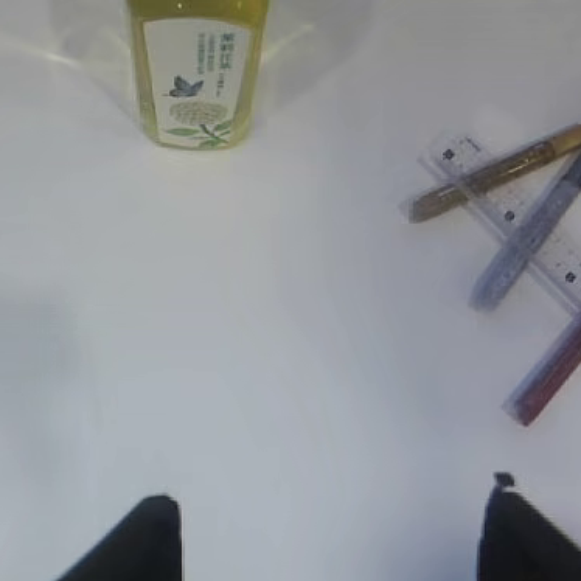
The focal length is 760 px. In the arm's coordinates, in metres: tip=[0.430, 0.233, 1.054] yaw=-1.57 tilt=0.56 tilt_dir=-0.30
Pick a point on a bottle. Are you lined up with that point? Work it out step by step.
Bottle: at (199, 70)
Where the gripper would land: (222, 496)
Offset right in the image ≈ -0.021 m
Offset up in the image ≈ 0.187 m
Image right, in the arm's axes = (cos(yaw), sin(yaw)) = (cos(-1.57), sin(-1.57)) = (0.001, -1.000)
Image up, in the arm's axes = (-sin(yaw), cos(yaw)) = (1.000, 0.001)
Move = offset right * image right + offset up * image up = -0.021 * (0.001, -1.000) + 0.187 * (1.000, 0.001) = (0.187, 0.021) m
Target = tip + move = (0.430, 0.233) + (0.187, 0.021) = (0.617, 0.254) m
Length of the move = sqrt(0.187^2 + 0.021^2) = 0.188 m
Lined up (within 0.02 m)? 0.188 >= 0.02, so no
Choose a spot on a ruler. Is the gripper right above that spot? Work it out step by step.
Ruler: at (574, 277)
Where the gripper would land: (222, 496)
Offset right in the image ≈ 0.200 m
Offset up in the image ≈ 0.126 m
Image right, in the arm's axes = (cos(yaw), sin(yaw)) = (cos(-1.57), sin(-1.57)) = (0.001, -1.000)
Image up, in the arm's axes = (-sin(yaw), cos(yaw)) = (1.000, 0.001)
Move = offset right * image right + offset up * image up = 0.200 * (0.001, -1.000) + 0.126 * (1.000, 0.001) = (0.126, -0.200) m
Target = tip + move = (0.430, 0.233) + (0.126, -0.200) = (0.556, 0.033) m
Length of the move = sqrt(0.126^2 + (-0.200)^2) = 0.236 m
Lined up (within 0.02 m)? 0.236 >= 0.02, so no
